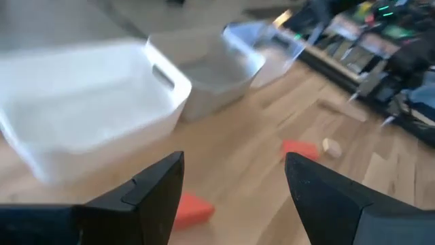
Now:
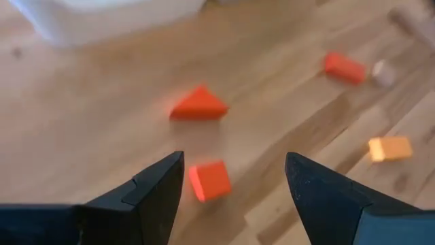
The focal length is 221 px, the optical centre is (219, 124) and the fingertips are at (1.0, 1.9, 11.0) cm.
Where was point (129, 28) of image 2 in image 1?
[116, 156]
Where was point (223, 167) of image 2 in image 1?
out of view
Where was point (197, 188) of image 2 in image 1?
out of view
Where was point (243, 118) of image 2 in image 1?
[229, 214]
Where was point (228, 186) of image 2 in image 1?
out of view
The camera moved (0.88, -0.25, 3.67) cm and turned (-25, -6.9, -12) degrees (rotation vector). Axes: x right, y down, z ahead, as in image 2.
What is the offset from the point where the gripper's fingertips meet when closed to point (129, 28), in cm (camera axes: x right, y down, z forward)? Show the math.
Same point in image 1: (116, 156)
Lens distortion: small
Corrected for the turn = (116, 156) rotated by (25, 6.9, 12) degrees = (148, 39)
Shift in x = 148 - 129 = 19 px
Pixels from centre = 148 - 219 = -71 px
Depth = (focal length * move right - pixels from centre * move ahead) / shift = (221 * 0.88 - (-71) * 3.67) / 19 = (194.48 - (-260.57)) / 19 = 455.05 / 19 = 23.9 cm
Right of the camera = (x - centre x) * depth / focal length = (129 - 219) * 23.9 / 221 = -9.7 cm
Down from the camera = (y - centre y) * depth / focal length = (28 - 124) * 23.9 / 221 = -10.4 cm
From the fingertips = (right, down, depth) - fingertips = (-9.7, -10.4, 23.9) - (1.0, 1.9, 11.0) = (-10.7, -12.3, 12.9) cm
Between the fingers? no
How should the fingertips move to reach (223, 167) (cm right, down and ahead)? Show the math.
Same point in image 1: out of view, so can't triangulate
Depth ≈ 20.5 cm
Right of the camera = (x - centre x) * depth / focal length = (223 - 219) * 20.5 / 221 = 0.4 cm
Down from the camera = (y - centre y) * depth / focal length = (167 - 124) * 20.5 / 221 = 4.0 cm
From the fingertips = (right, down, depth) - fingertips = (0.4, 4.0, 20.5) - (1.0, 1.9, 11.0) = (-0.6, 2.1, 9.5) cm
Between the fingers? no
